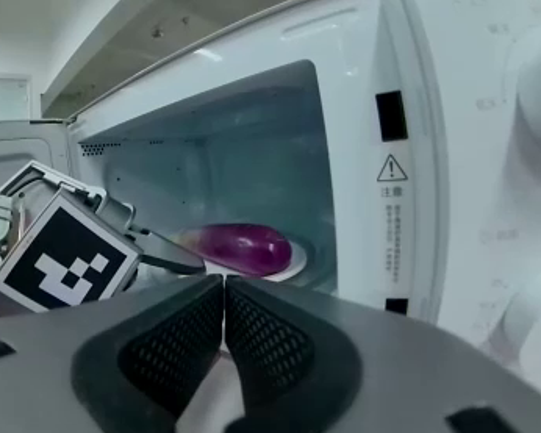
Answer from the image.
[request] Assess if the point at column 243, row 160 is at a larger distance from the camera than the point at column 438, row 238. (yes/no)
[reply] Yes
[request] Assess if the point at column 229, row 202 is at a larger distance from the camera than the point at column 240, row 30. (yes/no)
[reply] Yes
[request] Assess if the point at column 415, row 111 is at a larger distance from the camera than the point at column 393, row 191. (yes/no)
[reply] No
